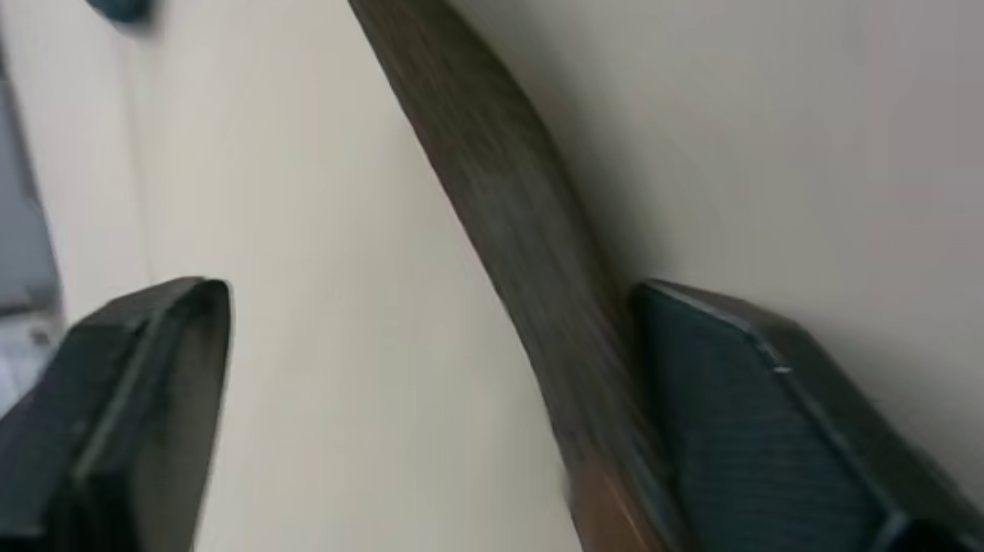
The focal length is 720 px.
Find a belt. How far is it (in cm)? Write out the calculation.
Location: (509, 200)
Endpoints: (479, 260), (584, 217)
Size in the image = √((584 - 479)² + (260 - 217)²) = 113 px
True size ≈ 1.4 cm
Depth = focal length × true size / size in the image = 720 × 1.4 / 113 = 8.9 cm
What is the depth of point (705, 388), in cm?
7.4
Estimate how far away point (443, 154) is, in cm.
9.4
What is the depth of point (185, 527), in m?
0.071
